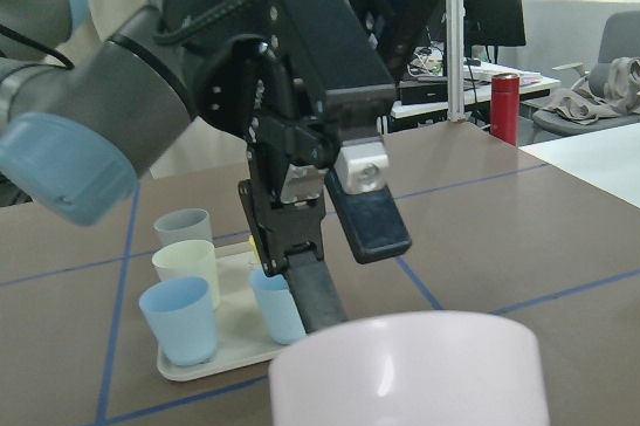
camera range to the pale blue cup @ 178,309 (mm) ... 631
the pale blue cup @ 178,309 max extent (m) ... 0.103
